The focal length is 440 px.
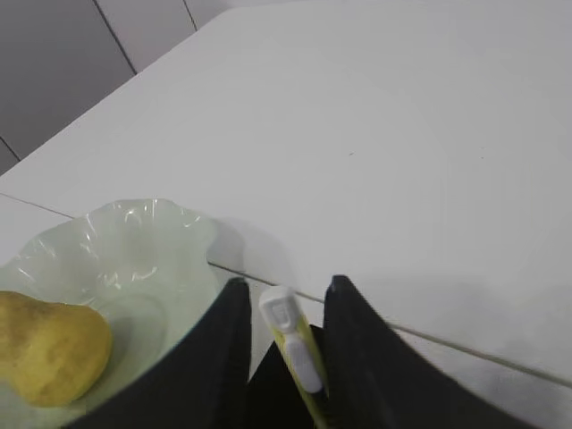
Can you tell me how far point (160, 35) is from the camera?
3.723 ft

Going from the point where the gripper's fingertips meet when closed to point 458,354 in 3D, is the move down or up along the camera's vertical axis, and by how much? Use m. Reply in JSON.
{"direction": "down", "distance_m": 0.066}

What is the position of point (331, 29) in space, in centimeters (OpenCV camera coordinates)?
(6.9, -26.5, 69.8)

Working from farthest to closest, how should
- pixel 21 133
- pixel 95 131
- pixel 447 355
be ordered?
pixel 21 133
pixel 95 131
pixel 447 355

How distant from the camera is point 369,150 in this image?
1.417 ft

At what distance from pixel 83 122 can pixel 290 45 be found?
14.06 inches

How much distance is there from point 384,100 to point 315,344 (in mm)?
371

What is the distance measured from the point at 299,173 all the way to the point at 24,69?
93.0 cm

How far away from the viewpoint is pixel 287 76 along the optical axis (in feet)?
2.028

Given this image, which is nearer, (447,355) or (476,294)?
(447,355)

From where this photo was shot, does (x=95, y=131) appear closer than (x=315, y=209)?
No

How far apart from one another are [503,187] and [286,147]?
22.3 centimetres

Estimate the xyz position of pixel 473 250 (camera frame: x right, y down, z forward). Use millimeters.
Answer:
(130, 37, 309)

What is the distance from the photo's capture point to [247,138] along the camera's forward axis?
1.710ft

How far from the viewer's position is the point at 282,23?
0.789m

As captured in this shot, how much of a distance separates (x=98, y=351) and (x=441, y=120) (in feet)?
1.180

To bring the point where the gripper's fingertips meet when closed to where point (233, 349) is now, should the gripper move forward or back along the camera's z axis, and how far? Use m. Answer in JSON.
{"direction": "back", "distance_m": 0.032}

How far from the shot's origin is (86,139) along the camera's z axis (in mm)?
664

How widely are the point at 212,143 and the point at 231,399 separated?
471 mm

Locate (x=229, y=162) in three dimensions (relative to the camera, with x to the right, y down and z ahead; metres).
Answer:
(-0.066, -0.040, 0.494)

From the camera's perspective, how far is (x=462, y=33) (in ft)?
1.826

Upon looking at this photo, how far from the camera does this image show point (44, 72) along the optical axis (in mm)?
1092

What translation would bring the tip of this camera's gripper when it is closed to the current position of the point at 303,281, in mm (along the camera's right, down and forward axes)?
(13, 39, 213)

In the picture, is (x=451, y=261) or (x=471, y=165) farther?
(x=471, y=165)

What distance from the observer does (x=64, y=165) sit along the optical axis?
2.022 ft

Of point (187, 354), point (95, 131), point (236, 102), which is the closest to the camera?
point (187, 354)

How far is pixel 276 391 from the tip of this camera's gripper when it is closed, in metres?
0.080
